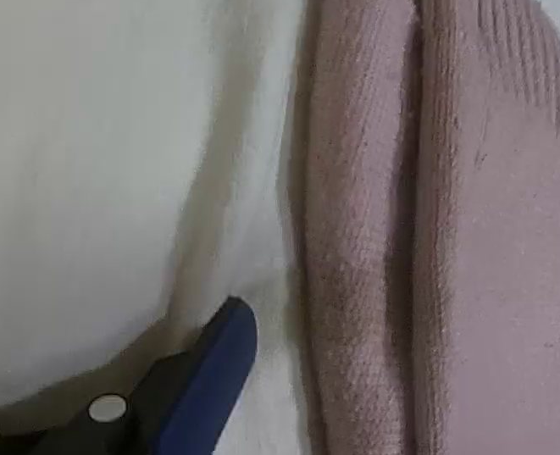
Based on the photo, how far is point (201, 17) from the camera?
10.0 centimetres

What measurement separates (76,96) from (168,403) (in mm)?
56

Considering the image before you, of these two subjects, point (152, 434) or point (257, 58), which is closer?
point (152, 434)

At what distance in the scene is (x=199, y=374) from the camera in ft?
0.31

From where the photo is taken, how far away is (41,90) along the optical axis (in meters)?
0.08

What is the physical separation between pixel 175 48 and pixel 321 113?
42 millimetres

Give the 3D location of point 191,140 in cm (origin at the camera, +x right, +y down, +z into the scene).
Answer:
(-1.9, -1.7, 10.6)

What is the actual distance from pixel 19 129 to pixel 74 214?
0.063 ft

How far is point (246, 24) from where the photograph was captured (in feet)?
0.35

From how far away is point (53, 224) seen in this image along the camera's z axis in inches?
3.57

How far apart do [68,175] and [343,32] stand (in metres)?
0.07

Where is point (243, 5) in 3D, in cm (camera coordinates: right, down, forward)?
(-1.0, -4.7, 10.6)

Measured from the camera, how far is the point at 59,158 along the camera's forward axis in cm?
8.9

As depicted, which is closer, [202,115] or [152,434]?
[152,434]

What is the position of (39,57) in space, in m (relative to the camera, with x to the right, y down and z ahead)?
(-0.045, -0.028, 0.082)

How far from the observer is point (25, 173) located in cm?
8.5

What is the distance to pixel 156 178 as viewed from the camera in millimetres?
102

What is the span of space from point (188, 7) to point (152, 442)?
0.265 feet

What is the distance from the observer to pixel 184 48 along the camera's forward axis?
0.10 meters
